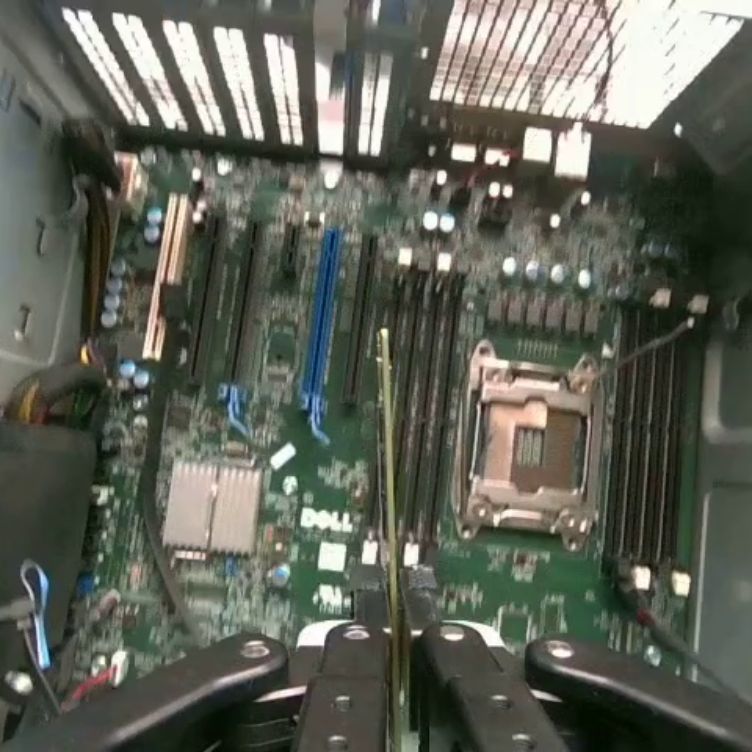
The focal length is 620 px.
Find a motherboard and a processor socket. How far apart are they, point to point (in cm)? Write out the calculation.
Motherboard: at (251, 517), depth: about 30.6 cm
Processor socket: at (535, 447), depth: about 32.2 cm
Gap in the image plane: about 14.9 cm
Depth gap = 32.2 - 30.6 = 1.6 cm
Straight-line distance = sqrt(gap in the image plane^2 + depth gap^2) = sqrt(14.9^2 + 1.6^2) = 15.0 cm
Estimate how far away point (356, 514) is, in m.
0.32
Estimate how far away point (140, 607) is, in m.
0.31
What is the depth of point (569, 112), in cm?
30.2
